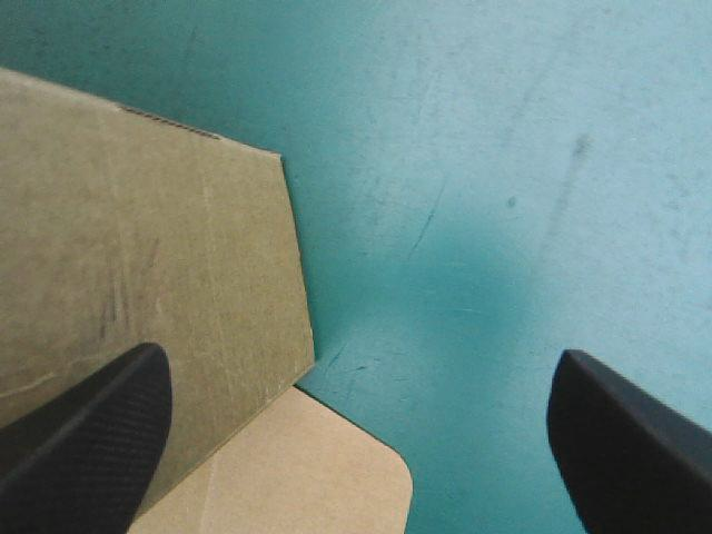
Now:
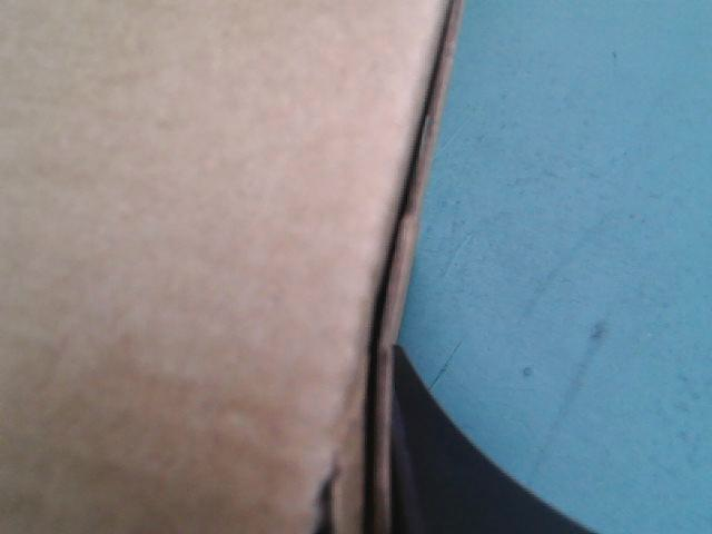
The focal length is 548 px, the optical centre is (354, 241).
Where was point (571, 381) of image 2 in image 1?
[556, 201]
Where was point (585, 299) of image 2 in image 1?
[565, 115]
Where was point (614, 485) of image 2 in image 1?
[607, 291]
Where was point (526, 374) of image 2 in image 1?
[511, 204]
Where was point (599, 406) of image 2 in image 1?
[586, 220]
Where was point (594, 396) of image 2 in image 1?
[581, 212]
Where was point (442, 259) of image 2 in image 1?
[411, 105]
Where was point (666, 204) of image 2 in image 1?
out of view
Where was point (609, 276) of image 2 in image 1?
[588, 85]
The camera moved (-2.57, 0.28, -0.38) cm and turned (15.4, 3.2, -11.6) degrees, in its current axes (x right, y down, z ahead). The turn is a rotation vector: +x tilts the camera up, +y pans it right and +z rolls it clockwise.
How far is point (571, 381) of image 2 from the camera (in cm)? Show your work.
Same point in image 1: (556, 201)
Lens distortion: small
Corrected for the turn = (556, 201) rotated by (-15.4, -3.2, 11.6) degrees = (516, 387)
Parallax in x = 516 - 571 = -55 px
Pixels from centre = 516 - 354 = 162 px
Depth = (focal length * move right - pixels from centre * move ahead) / parallax = (548 * (-2.57) - 162 * (-0.38)) / (-55) = (-1408.36 - (-61.56)) / (-55) = -1346.8 / (-55) = 24.5 cm
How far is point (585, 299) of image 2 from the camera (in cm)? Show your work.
Same point in image 1: (565, 115)
Lens distortion: small
Corrected for the turn = (565, 115) rotated by (-15.4, -3.2, 11.6) degrees = (533, 305)
Parallax in x = 533 - 585 = -52 px
Pixels from centre = 533 - 354 = 179 px
Depth = (focal length * move right - pixels from centre * move ahead) / parallax = (548 * (-2.57) - 179 * (-0.38)) / (-52) = (-1408.36 - (-68.02)) / (-52) = -1340.34 / (-52) = 25.8 cm
